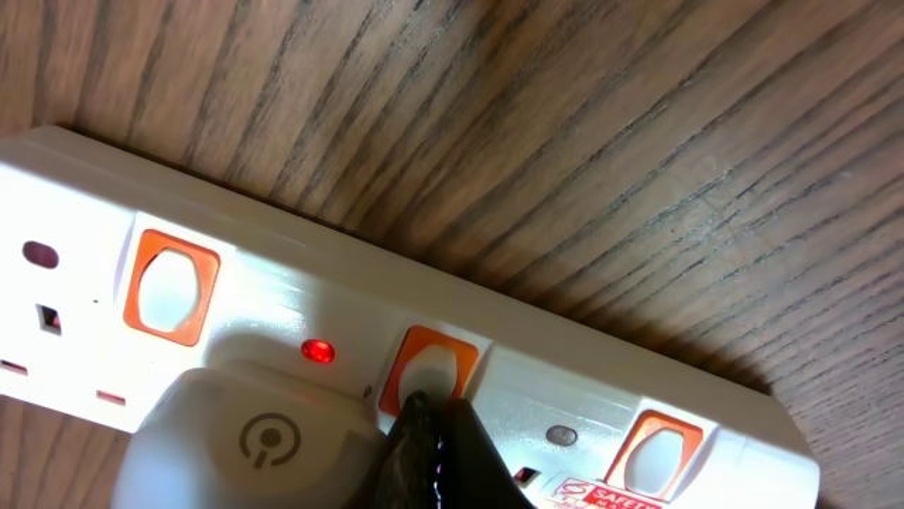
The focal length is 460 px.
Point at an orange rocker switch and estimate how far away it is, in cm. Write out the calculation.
Position in the image: (177, 267)
Edge pixels: (132, 277), (209, 299)
Size in pixels = sqrt((209 - 132)^2 + (299 - 277)^2) = 80 px
Actual size ≈ 1.5 cm
Depth = focal length * actual size / size in pixels = 460 * 1.5 / 80 = 8.6 cm
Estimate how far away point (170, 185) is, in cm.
9.2
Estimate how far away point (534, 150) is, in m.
0.088
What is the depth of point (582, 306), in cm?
10.8
